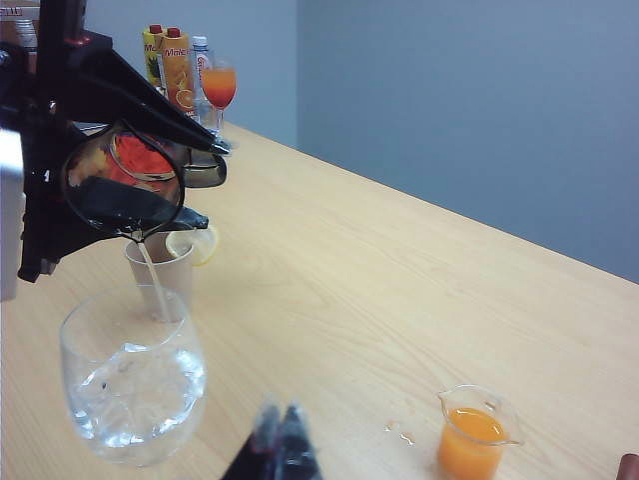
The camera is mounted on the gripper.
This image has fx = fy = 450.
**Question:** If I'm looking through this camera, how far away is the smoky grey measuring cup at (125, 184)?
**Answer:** Approximately 25.0 centimeters.

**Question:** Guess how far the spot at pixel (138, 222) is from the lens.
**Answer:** 25.7 centimeters or so.

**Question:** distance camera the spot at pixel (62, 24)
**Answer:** About 20.4 centimeters.

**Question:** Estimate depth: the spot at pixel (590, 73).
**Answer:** The spot at pixel (590, 73) sits about 131.3 centimeters away.

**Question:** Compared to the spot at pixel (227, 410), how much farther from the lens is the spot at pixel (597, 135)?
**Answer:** Looks like 91.4 centimeters.

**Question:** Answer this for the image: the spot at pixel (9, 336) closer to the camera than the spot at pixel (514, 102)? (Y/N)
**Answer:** Y.

